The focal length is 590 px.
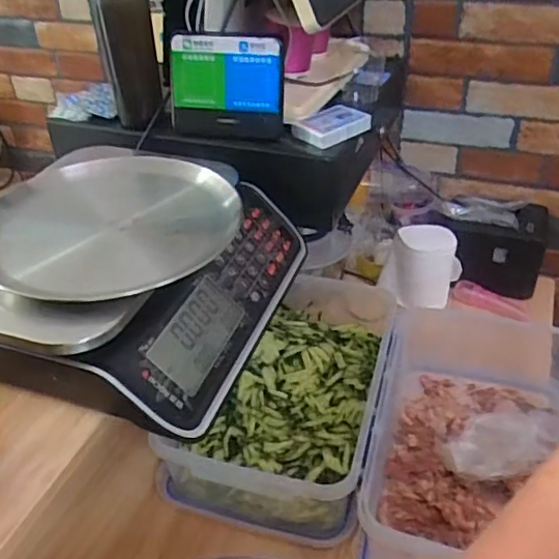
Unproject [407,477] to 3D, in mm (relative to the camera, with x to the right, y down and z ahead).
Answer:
(158, 245, 732)

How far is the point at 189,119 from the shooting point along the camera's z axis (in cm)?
71.7

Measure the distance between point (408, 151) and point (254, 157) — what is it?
0.40 meters

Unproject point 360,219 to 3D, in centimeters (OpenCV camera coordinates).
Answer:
(14.5, -10.6, 105.8)

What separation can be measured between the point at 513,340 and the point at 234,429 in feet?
1.32

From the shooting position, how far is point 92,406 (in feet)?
1.67

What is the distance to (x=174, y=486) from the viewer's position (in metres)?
0.71

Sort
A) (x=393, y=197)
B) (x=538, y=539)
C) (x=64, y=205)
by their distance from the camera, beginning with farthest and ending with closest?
(x=393, y=197)
(x=64, y=205)
(x=538, y=539)

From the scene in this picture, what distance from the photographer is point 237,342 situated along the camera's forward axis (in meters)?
0.57

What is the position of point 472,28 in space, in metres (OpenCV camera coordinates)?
(0.285, -0.371, 0.876)

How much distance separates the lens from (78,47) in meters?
1.08

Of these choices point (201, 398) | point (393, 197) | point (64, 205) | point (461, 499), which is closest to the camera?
point (201, 398)

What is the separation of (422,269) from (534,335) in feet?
0.67

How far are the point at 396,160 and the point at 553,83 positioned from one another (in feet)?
0.86

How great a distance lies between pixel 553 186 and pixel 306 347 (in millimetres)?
499

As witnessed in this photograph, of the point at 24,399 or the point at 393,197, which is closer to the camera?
the point at 24,399

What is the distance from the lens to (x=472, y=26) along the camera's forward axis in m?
0.87

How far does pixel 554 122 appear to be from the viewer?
908 mm

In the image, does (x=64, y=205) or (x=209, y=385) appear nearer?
(x=209, y=385)

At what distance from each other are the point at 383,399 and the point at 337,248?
339 millimetres

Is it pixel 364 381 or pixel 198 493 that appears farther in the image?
pixel 364 381

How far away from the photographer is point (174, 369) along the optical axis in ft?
1.68

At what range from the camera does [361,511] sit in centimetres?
59.9
